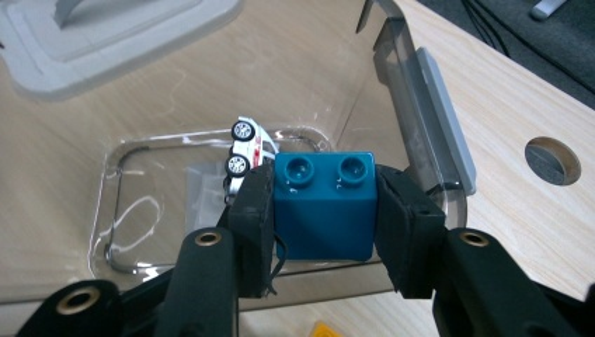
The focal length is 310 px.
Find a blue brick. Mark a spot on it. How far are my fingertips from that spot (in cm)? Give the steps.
Where the fingertips would meet: at (321, 186), depth ~ 11.2 cm
Blue brick: at (324, 181), depth ~ 9.3 cm
Forward = object depth - fingertip depth = 9.3 - 11.2 = -1.9 cm
Right of the fingertips ~ 0.0 cm
Down from the fingertips ~ -0.2 cm
Distance = sqrt(forward**2 + right**2 + down**2) = sqrt((-1.9)**2 + 0.0**2 + (-0.2)**2) = 1.9 cm
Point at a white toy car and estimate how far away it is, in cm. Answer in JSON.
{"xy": [253, 150], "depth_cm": 21.8}
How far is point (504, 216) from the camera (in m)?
0.254
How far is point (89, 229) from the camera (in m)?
0.236
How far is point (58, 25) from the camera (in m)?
0.303
